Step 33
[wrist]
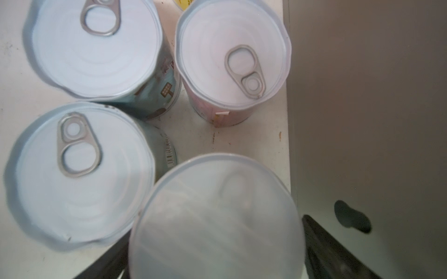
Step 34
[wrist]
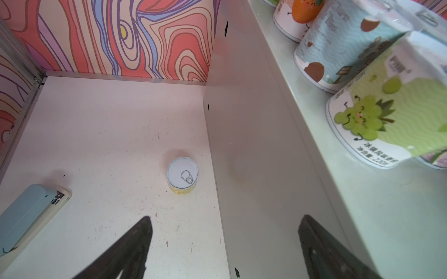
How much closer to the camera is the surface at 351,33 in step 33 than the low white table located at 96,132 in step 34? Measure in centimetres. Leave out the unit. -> 33.3
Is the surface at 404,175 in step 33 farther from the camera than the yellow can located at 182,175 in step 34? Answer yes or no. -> no
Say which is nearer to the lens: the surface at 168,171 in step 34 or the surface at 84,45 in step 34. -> surface at 168,171 in step 34
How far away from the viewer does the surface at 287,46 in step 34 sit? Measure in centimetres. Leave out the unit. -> 18.7
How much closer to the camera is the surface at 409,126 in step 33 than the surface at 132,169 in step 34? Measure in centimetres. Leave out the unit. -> 34.0
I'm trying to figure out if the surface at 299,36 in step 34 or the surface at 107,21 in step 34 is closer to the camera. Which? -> surface at 299,36 in step 34
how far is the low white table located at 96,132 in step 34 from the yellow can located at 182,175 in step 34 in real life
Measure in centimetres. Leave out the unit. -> 27.2
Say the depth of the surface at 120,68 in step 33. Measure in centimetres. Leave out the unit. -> 9.2
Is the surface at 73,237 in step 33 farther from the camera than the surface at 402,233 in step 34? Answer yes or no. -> no
